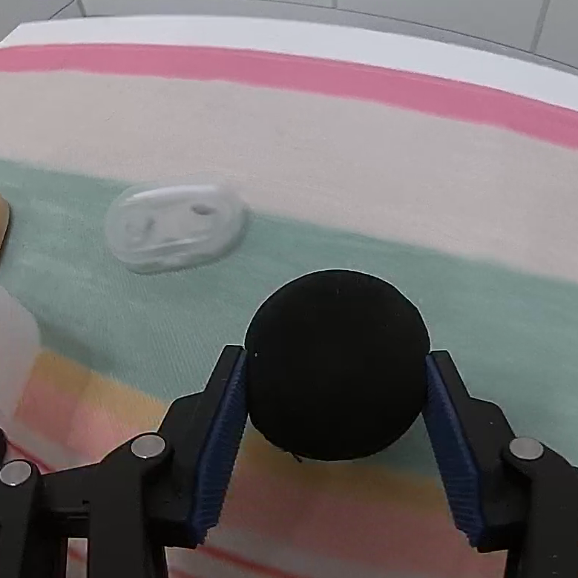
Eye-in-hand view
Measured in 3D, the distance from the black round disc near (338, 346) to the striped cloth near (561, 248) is 12 cm.
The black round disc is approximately 5 cm in width.
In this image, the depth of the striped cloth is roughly 18 cm.
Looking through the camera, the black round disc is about 12 cm away.
